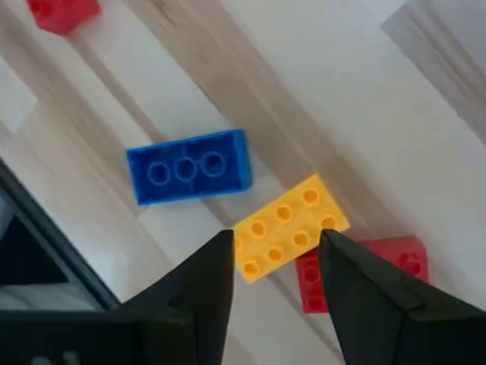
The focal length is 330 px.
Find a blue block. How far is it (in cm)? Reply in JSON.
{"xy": [195, 168], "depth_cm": 18.0}
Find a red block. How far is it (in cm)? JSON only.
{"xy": [55, 19], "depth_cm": 18.6}
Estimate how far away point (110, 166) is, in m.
0.21
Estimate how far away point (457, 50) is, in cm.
15.7
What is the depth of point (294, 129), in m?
0.18
